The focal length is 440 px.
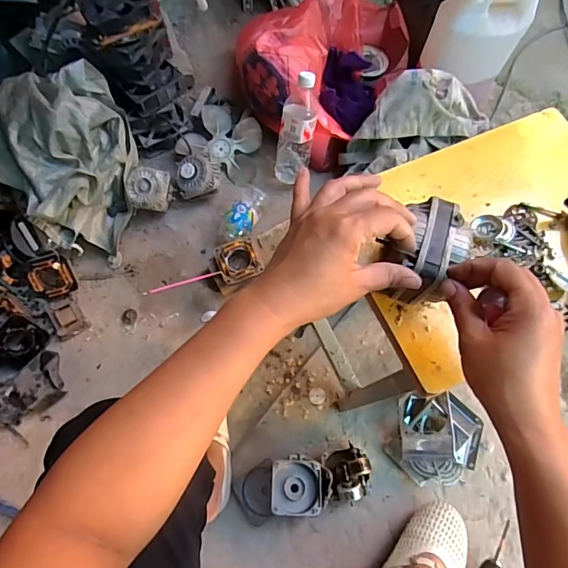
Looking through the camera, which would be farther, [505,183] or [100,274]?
[100,274]

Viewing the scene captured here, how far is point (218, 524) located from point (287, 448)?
0.17m

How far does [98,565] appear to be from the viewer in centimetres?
25.9

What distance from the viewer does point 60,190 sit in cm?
75.2

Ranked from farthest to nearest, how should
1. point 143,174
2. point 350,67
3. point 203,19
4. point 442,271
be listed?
point 203,19, point 350,67, point 143,174, point 442,271

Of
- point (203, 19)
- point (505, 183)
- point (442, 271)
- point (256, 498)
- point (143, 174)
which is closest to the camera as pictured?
point (442, 271)

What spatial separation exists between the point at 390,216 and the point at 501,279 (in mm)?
95

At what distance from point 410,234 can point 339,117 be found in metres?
0.65

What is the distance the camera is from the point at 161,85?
90.8 cm

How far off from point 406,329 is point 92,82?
77.8cm

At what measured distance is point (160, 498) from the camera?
0.30 meters

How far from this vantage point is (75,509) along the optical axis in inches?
10.73

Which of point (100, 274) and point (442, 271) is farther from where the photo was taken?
point (100, 274)

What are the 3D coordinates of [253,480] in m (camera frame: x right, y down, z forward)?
(-0.054, 0.344, 0.769)

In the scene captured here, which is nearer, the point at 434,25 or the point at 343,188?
the point at 343,188

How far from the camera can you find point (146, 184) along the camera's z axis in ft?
2.91

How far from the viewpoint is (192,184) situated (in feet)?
2.94

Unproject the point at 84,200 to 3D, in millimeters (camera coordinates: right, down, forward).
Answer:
(-359, -150, 793)

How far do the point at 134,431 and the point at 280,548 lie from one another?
1.938ft

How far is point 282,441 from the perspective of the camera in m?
0.81

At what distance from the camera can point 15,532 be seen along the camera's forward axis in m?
0.26

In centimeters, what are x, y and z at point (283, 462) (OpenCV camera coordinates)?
(-0.2, 30.5, 75.1)

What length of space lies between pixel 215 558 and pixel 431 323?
592 mm
